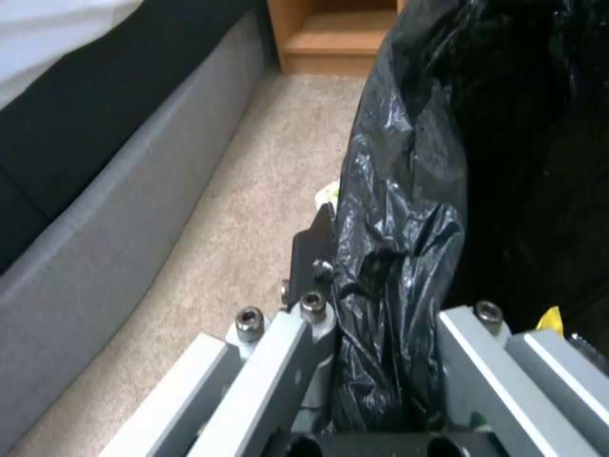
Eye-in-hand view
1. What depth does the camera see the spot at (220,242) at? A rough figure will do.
Around 62cm
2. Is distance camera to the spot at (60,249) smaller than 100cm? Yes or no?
Yes
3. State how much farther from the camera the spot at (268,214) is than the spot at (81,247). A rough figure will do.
Around 14cm
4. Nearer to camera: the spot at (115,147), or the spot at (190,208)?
The spot at (115,147)
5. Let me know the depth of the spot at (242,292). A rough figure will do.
Around 54cm
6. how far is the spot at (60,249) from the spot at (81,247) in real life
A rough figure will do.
Around 3cm
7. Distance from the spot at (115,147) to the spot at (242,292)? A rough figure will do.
Around 30cm
